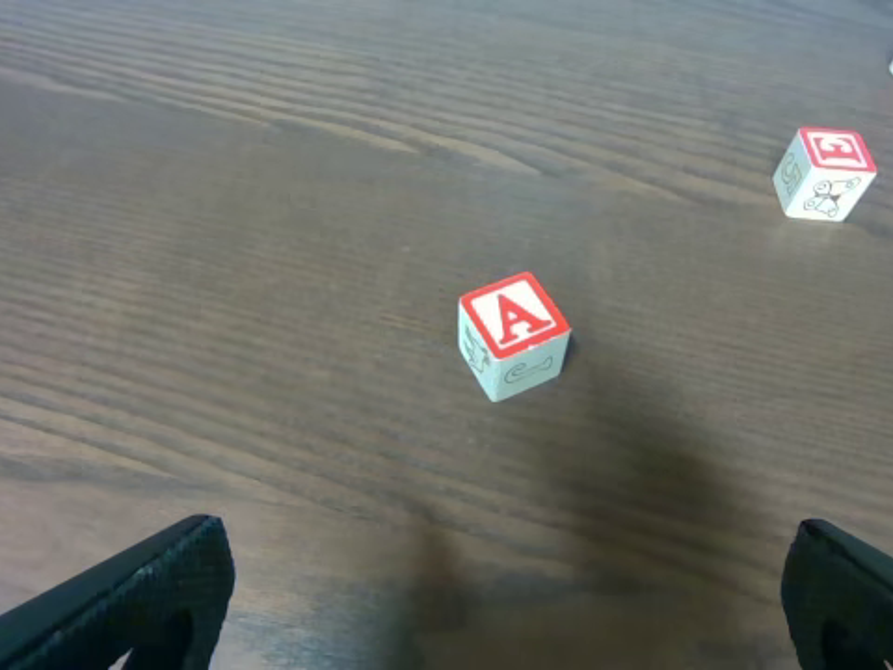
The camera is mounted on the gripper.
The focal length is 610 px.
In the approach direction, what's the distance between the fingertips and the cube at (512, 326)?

around 116 mm

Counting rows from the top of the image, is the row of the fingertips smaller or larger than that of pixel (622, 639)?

smaller

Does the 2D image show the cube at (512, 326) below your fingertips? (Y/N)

N

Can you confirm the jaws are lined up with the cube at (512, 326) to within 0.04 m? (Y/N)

Y

